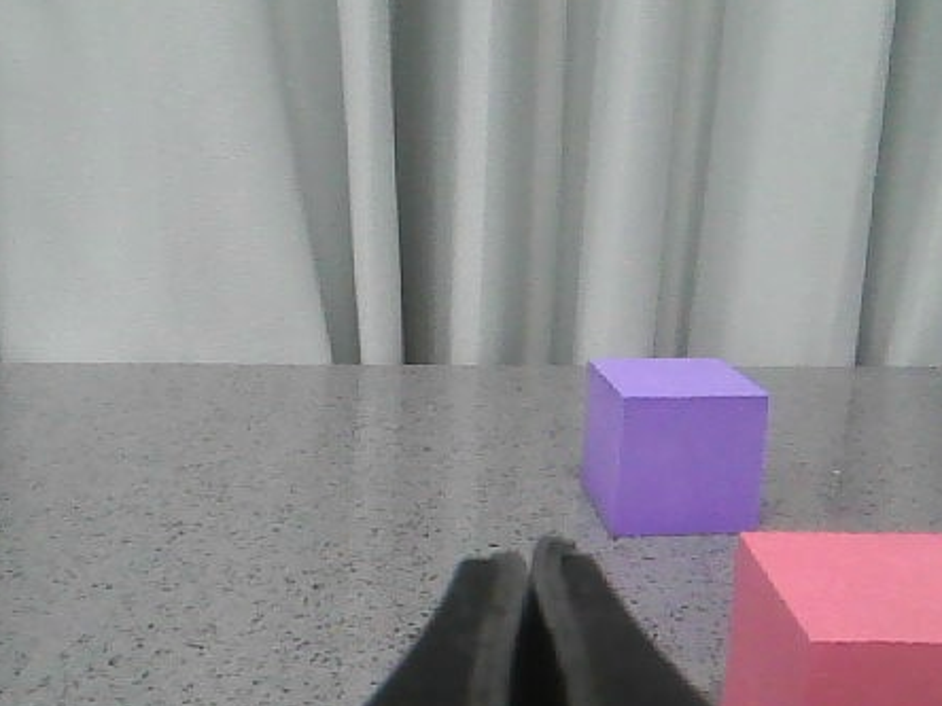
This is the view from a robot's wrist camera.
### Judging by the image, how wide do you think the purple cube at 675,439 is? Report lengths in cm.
approximately 8.0 cm

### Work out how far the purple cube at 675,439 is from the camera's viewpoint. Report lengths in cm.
approximately 41.2 cm

